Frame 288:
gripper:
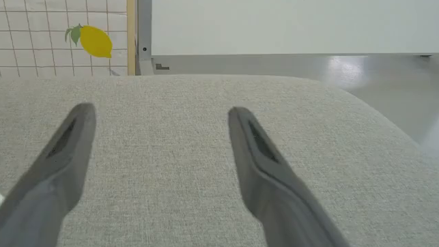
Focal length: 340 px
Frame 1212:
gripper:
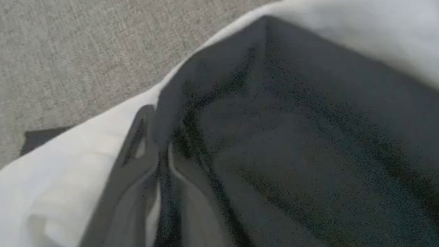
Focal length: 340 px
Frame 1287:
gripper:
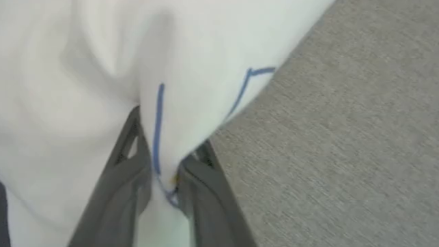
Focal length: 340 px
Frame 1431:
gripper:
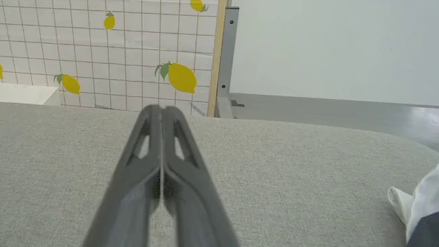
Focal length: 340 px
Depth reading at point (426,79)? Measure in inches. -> About 47.7 inches.
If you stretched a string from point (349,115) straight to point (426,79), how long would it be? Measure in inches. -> About 10.0 inches apart.
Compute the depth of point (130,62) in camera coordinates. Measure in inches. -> About 36.6 inches.
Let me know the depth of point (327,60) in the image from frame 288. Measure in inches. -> The camera is 54.7 inches from point (327,60) in the image from frame 288.
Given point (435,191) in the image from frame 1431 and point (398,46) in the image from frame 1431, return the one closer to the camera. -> Closer: point (435,191) in the image from frame 1431
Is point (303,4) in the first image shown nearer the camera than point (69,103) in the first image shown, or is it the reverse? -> Point (69,103) in the first image shown, by the look of it.
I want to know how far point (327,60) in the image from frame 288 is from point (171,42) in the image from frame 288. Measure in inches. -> Best guess: 25.5 inches.
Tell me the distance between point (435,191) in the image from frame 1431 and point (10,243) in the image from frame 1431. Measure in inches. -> ~13.6 inches
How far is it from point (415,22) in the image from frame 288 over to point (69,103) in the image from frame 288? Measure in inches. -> ~50.3 inches
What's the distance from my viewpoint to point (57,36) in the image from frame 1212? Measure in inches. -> 4.3 inches from the camera.
